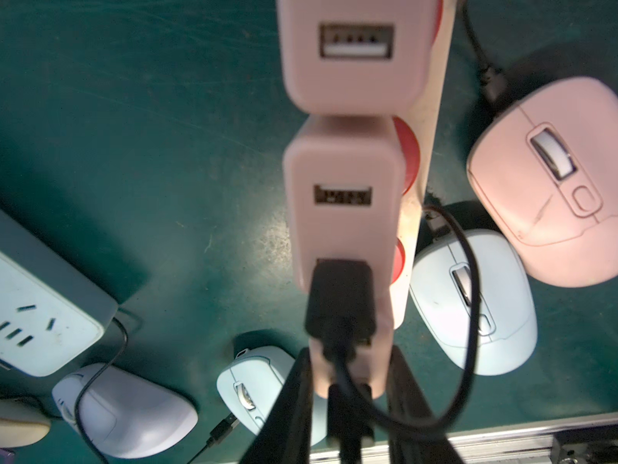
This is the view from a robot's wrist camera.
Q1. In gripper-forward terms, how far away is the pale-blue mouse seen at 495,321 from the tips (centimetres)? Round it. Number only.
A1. 4

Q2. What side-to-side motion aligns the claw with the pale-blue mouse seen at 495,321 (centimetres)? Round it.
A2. right 7

